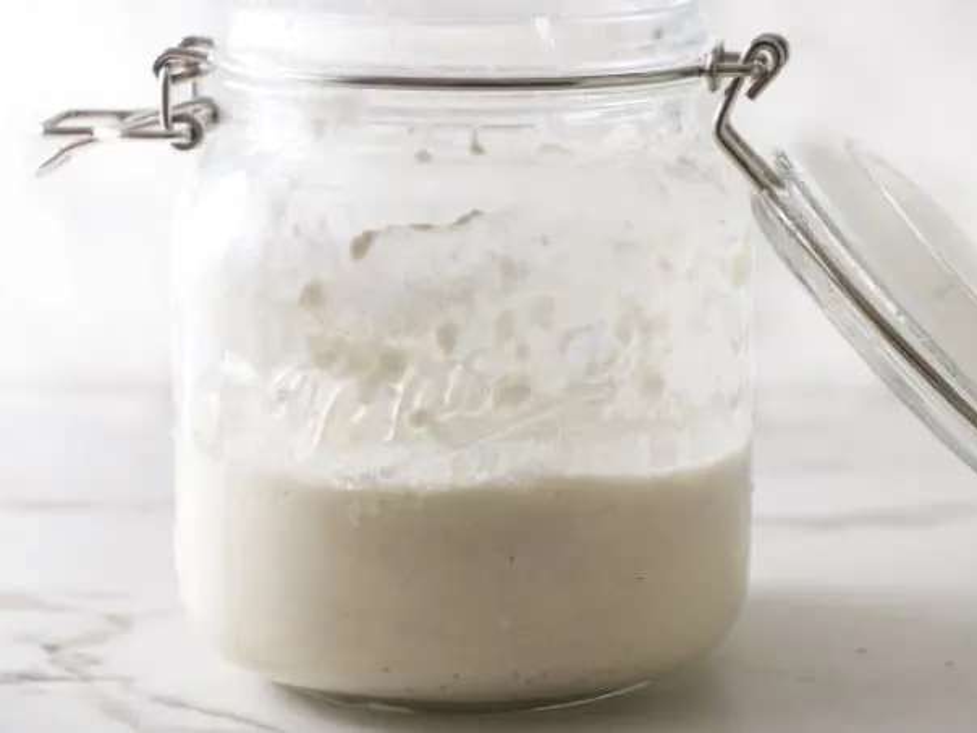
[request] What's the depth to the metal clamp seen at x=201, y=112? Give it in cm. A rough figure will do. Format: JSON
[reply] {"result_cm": 56}
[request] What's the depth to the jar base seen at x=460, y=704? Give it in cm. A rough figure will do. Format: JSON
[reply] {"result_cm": 54}
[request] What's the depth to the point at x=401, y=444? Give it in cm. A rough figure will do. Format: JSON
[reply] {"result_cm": 52}
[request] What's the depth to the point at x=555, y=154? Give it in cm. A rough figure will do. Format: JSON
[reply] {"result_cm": 54}
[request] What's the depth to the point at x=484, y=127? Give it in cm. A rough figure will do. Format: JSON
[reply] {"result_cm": 53}
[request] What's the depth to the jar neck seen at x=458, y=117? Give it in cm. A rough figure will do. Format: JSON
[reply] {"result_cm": 53}
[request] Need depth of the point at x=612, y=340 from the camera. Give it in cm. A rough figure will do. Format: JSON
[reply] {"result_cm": 53}
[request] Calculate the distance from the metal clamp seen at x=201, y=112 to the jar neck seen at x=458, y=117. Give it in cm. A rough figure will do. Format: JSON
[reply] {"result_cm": 6}
